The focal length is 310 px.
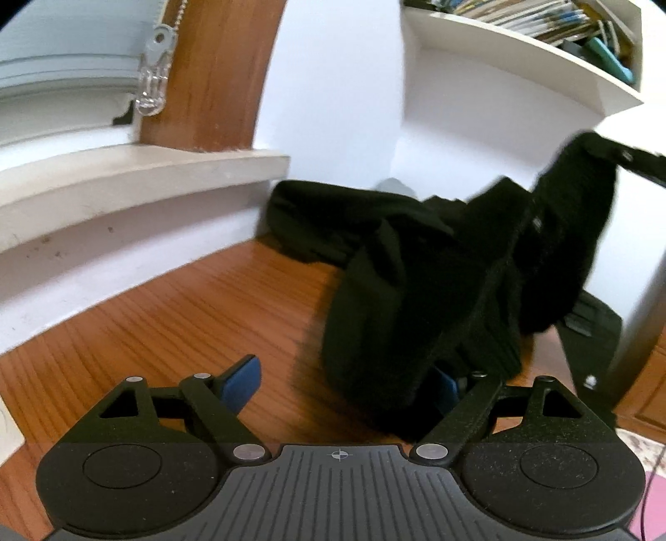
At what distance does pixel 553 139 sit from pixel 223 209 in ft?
2.49

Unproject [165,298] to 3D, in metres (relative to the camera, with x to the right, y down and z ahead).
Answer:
(-0.144, 0.010, 0.230)

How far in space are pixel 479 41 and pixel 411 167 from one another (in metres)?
0.39

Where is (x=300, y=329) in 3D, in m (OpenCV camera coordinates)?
(-0.030, 0.034, 0.240)

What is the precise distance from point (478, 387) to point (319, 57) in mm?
420

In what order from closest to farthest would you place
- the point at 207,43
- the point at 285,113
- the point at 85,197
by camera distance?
the point at 85,197
the point at 207,43
the point at 285,113

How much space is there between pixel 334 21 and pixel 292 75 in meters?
0.12

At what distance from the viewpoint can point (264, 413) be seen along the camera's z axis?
16.5cm

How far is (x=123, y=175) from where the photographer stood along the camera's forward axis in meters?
0.15

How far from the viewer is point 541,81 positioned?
51.1 centimetres

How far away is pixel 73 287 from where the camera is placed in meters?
0.17

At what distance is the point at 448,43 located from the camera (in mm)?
530

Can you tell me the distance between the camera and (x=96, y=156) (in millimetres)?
180

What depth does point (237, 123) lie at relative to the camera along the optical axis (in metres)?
0.25

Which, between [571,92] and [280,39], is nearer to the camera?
[280,39]

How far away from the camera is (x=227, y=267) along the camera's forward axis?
29.6 cm
